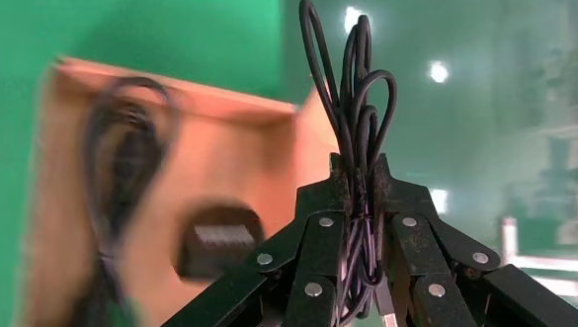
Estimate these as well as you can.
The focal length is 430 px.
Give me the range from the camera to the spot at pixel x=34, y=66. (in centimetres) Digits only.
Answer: 28.4
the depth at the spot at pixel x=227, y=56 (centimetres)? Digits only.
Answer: 37.3
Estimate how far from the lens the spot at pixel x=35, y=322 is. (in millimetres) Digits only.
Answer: 267
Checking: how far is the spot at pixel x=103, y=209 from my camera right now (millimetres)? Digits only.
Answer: 293
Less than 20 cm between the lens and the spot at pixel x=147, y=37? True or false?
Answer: false
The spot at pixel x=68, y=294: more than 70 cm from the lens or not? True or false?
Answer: false
